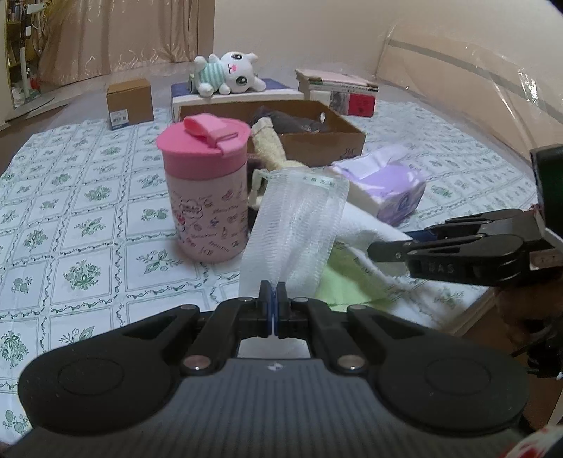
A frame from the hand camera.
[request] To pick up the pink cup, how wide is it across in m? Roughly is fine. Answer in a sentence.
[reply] My estimate is 0.08 meters.
